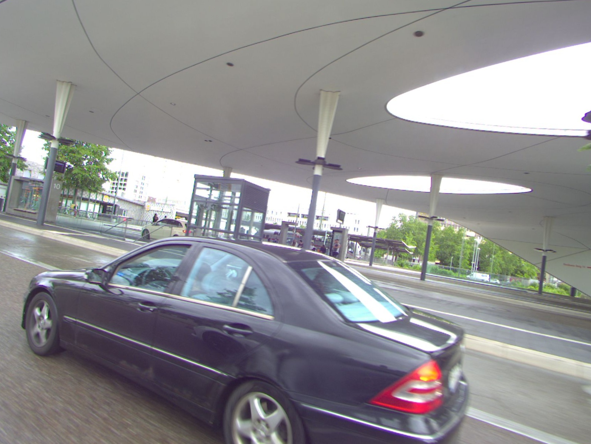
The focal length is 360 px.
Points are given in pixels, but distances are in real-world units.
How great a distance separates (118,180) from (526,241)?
161 feet

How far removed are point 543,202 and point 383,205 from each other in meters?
15.1

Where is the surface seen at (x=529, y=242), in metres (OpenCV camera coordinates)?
(25.87, 2.16, 40.62)

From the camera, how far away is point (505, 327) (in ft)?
27.7

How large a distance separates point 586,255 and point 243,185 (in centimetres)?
4023

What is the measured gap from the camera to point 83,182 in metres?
45.5

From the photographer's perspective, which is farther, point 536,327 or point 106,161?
point 106,161

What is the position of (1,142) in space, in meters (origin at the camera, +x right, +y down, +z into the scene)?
(-37.39, -9.69, 46.14)

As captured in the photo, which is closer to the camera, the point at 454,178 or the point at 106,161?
the point at 454,178

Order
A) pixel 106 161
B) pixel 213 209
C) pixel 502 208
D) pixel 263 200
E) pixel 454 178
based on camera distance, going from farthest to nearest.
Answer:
pixel 106 161, pixel 502 208, pixel 454 178, pixel 213 209, pixel 263 200

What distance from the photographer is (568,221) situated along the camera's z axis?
31619 millimetres

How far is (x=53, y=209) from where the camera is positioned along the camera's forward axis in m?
22.1

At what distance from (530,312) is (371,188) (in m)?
20.2

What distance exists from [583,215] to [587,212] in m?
1.40

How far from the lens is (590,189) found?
2164 cm

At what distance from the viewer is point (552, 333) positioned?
8741 mm

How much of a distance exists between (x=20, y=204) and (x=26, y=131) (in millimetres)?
6765

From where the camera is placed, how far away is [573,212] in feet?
92.0

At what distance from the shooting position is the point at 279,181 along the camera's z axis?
117 feet

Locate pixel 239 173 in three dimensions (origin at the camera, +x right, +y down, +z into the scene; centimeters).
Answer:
(-538, -444, 3466)

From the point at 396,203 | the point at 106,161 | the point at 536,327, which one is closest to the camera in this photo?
the point at 536,327

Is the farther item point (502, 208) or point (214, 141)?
point (502, 208)

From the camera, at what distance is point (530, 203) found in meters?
28.2
